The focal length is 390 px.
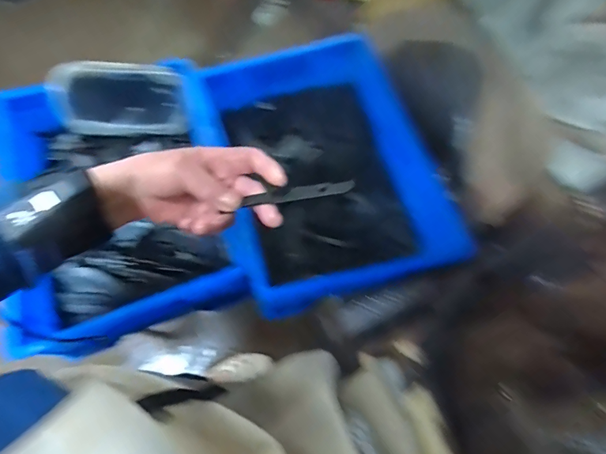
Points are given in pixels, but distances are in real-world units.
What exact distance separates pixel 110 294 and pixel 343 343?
1.135 feet

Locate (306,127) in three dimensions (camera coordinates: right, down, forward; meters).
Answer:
(0.007, -0.182, 0.715)

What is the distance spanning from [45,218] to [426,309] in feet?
1.535

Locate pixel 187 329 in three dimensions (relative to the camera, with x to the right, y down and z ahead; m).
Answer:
(-0.355, 0.316, 1.201)

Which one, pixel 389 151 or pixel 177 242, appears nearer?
pixel 177 242

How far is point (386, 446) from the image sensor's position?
1.686 feet

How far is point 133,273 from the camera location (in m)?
0.577

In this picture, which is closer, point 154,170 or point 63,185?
point 63,185

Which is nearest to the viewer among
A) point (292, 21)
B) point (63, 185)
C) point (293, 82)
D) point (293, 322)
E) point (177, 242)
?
point (63, 185)

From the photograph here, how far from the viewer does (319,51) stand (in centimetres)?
66.1

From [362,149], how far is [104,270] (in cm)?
47.1

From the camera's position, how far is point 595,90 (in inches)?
16.33

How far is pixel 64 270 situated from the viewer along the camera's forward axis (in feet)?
1.802

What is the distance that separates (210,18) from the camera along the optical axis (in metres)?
1.775

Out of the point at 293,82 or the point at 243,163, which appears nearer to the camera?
the point at 243,163

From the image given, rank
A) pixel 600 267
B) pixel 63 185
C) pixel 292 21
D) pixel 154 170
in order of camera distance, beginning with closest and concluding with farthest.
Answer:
pixel 63 185, pixel 154 170, pixel 600 267, pixel 292 21

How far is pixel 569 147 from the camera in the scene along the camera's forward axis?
419 millimetres

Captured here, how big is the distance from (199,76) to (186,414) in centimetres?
50.7

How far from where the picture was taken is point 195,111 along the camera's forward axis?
0.695 metres

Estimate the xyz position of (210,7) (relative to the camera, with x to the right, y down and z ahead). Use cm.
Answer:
(-41.7, -98.9, 175.8)

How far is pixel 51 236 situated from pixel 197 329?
0.950 meters

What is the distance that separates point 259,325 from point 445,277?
0.763 m

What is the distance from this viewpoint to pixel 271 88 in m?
0.695
